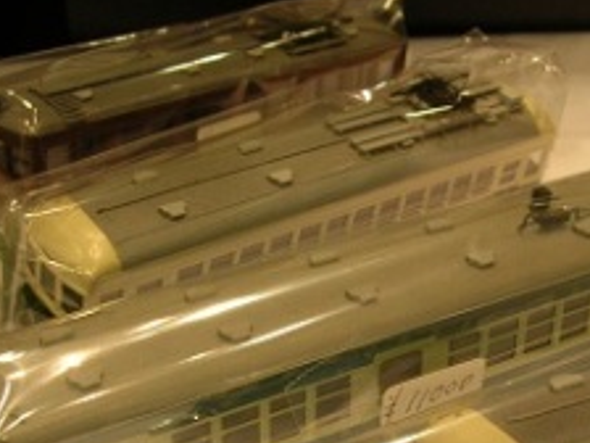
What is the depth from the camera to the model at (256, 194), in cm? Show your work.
Edges: (13, 268), (558, 100)
True size parallel to the image plane ~ 14.3 cm
Size in the image = sqrt((558 - 13)**2 + (268 - 100)**2) = 570 px
Focal length ~ 1330 px
Distance = focal length * true size / size in the image = 1330 * 14.3 / 570 = 33.4 cm
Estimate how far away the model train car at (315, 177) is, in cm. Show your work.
Edges: (11, 279), (558, 99)
True size parallel to the image plane ~ 14.5 cm
Size in the image = sqrt((558 - 11)**2 + (279 - 99)**2) = 576 px
Distance = focal length * true size / size in the image = 1330 * 14.5 / 576 = 33.5 cm
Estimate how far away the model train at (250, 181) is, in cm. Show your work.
Edges: (6, 271), (559, 97)
True size parallel to the image plane ~ 14.6 cm
Size in the image = sqrt((559 - 6)**2 + (271 - 97)**2) = 580 px
Distance = focal length * true size / size in the image = 1330 * 14.6 / 580 = 33.5 cm
